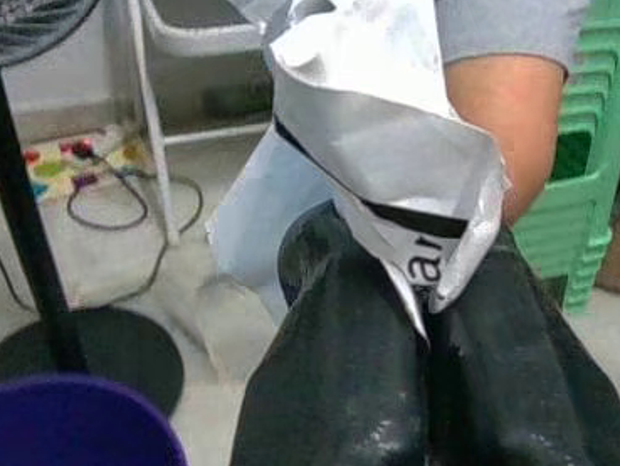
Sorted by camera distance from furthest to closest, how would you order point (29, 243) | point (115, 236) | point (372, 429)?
point (115, 236) > point (29, 243) > point (372, 429)

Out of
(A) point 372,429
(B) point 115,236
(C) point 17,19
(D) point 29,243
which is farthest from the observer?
(B) point 115,236

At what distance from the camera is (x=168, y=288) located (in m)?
1.125

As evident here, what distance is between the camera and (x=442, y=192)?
6.8 centimetres

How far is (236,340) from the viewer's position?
41.14 inches

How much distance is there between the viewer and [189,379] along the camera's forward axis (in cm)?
99.0

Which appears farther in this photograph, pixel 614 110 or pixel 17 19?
pixel 614 110

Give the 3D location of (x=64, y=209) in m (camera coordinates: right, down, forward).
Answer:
(-0.443, -0.044, 1.270)

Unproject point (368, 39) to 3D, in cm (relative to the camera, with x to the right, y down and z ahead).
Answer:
(0.6, -2.0, 7.0)

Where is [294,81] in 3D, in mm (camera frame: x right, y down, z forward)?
(-1, -15, 66)

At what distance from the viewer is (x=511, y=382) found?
0.060 m

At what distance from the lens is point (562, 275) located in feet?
3.313

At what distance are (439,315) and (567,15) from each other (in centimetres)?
65.9

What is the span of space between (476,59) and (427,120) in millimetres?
591

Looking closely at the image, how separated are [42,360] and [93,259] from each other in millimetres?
223

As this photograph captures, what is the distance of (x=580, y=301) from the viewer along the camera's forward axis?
1.049 meters

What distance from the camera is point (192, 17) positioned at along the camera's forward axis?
104.6 centimetres

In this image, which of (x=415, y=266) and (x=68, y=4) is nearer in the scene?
(x=415, y=266)

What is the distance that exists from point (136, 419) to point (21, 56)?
1.091ft

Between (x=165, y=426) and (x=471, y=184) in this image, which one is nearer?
(x=471, y=184)

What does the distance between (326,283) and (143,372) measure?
0.963 meters

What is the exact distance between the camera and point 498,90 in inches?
23.95

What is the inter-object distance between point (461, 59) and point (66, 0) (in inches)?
13.72
